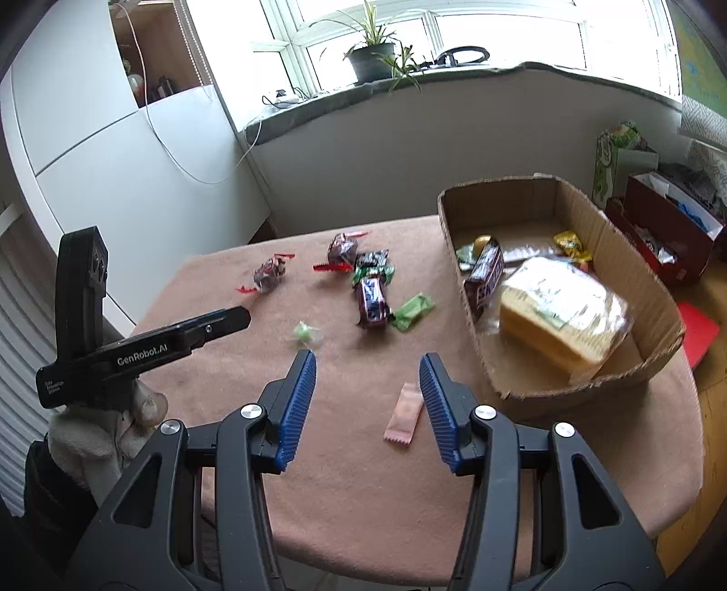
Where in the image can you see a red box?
[668, 237]

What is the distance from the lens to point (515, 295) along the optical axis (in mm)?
204

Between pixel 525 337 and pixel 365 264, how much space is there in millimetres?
206

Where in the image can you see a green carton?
(613,155)

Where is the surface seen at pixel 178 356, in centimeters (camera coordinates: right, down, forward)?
(-11.0, 4.1, 13.6)

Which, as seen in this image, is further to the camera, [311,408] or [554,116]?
[554,116]

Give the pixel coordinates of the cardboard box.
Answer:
(604, 237)

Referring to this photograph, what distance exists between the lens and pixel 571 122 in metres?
0.529

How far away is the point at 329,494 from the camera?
164mm

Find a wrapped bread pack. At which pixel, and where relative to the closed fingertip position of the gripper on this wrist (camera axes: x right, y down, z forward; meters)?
(563,314), offset (0.150, -0.016, 0.044)

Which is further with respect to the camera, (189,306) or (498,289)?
(189,306)

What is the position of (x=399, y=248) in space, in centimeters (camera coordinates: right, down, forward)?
(4.4, -5.0, 35.6)

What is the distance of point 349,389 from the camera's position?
230mm

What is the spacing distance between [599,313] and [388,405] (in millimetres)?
185

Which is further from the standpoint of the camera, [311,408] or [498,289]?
[498,289]

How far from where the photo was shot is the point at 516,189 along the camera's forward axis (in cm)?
29.6

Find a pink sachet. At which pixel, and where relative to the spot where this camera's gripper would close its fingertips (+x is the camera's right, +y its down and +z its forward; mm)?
(403, 415), offset (28, 61, 67)

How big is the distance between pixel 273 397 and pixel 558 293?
0.706ft

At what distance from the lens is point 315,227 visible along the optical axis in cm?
95.8

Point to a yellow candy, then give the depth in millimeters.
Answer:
[570, 246], 248 millimeters

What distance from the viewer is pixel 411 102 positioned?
0.613 m

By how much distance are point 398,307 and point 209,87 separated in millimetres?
873

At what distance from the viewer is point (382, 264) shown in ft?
1.092
